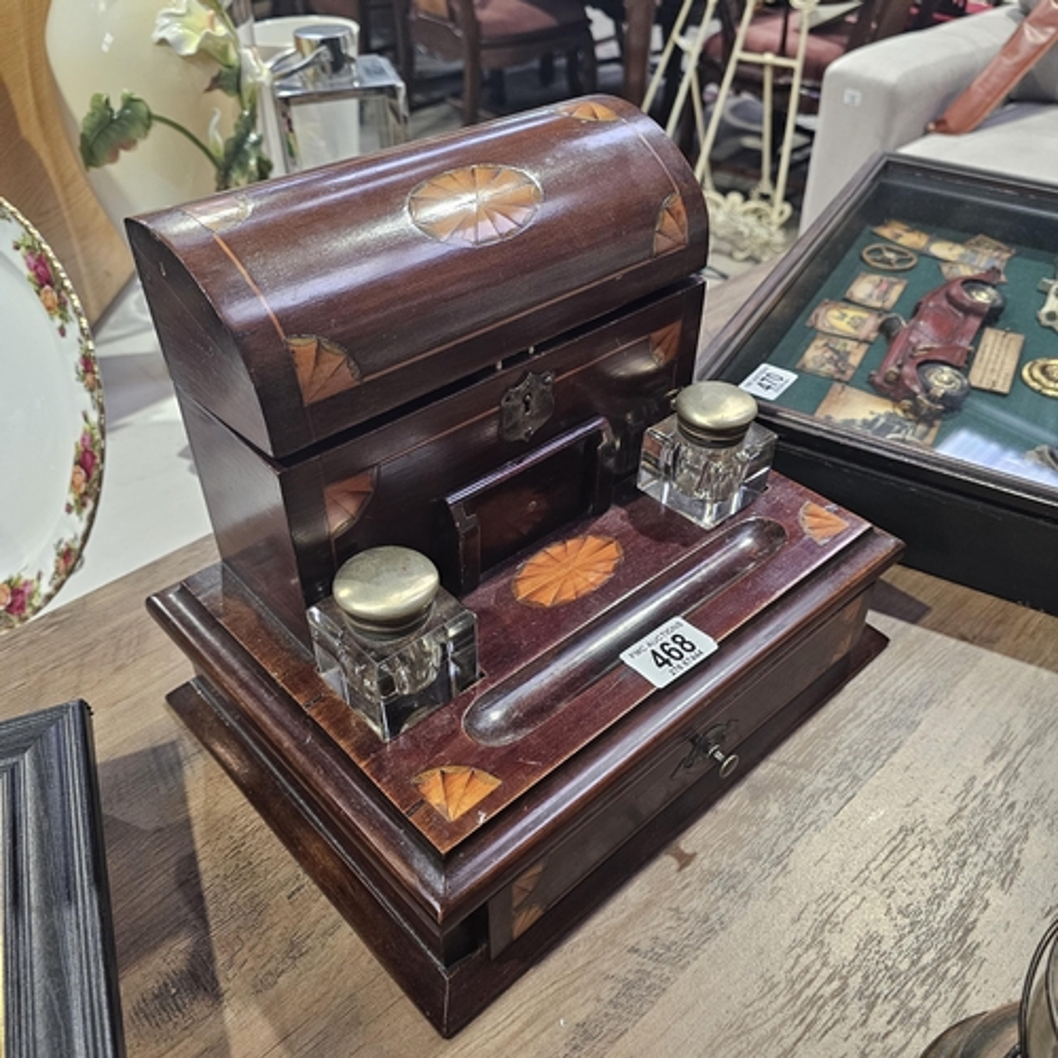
Query: Of the two, the glass inkwell located at <394, 640> and the green leaf located at <113, 128>, which is closest to the camera?
Result: The glass inkwell.
Query: what's the real distance the green leaf located at <113, 128> to the silver inkwell lid located at <386, 591>
Give it in centimeters.
Result: 46.6 centimetres.
Query: Which one is deeper in the image, the inlaid writing desk set located at <485, 530> or the silver inkwell lid located at <386, 591>?
Result: The inlaid writing desk set.
Query: How wide should I open the fingers to get around the silver inkwell lid located at <386, 591> in centimeters?
Result: 4.0 centimetres.
Query: Could you tell me whether the inlaid writing desk set located at <485, 530> would fit into a gap 50 centimetres wide?
Result: Yes.
Query: What's the minimum gripper opening that fits around the green leaf located at <113, 128> in centimeters?
Result: 3.8 centimetres.
Query: From where this photo was taken, how far away is the fan marquetry inlay on lid located at <475, 204> in centimeters?
Result: 60.3 centimetres.
